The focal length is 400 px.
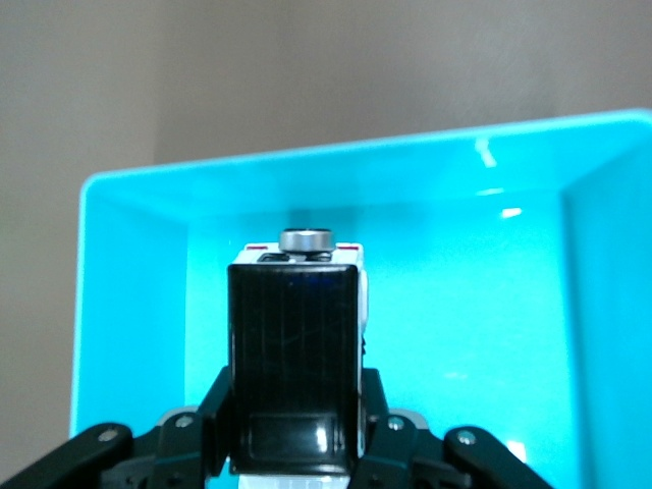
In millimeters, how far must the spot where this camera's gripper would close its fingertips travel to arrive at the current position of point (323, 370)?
40

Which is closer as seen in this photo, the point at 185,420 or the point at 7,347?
the point at 185,420

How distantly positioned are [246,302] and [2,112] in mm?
408

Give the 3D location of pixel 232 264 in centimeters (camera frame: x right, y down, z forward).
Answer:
(-3.2, 0.6, 13.2)

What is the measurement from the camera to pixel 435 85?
0.27 meters

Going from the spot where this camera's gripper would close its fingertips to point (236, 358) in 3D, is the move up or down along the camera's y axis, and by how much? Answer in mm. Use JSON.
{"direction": "up", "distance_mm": 22}

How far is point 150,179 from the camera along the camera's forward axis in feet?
0.79

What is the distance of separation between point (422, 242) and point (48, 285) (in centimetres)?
32.0

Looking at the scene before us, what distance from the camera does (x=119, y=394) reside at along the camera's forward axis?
9.45 inches

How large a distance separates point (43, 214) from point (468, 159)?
0.36 metres

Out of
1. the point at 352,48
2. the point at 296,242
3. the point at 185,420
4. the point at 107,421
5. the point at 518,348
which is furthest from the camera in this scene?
the point at 352,48

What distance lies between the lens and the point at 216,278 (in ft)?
1.01

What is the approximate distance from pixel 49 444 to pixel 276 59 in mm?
365

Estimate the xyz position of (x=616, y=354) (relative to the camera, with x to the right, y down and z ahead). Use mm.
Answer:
(168, 63, 228)

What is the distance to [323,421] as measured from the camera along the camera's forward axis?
12.9 centimetres

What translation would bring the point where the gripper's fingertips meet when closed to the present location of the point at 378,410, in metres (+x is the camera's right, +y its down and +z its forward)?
(0.026, -0.009, -0.041)

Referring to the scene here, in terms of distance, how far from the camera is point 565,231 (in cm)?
25.3

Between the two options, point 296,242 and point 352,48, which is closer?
point 296,242

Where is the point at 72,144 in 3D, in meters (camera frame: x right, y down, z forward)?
(-0.230, -0.092, 0.352)

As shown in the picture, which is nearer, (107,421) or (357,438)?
(357,438)

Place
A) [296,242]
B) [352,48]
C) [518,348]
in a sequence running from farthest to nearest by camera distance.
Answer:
[352,48] > [518,348] > [296,242]

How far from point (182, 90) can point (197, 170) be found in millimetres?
137

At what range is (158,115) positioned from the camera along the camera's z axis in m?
0.33

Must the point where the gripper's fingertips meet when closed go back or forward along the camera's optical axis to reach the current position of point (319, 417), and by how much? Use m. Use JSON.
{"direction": "back", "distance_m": 0.035}

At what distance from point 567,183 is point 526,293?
0.08m

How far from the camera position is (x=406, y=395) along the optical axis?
0.875 feet

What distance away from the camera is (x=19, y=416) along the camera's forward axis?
1.097 ft
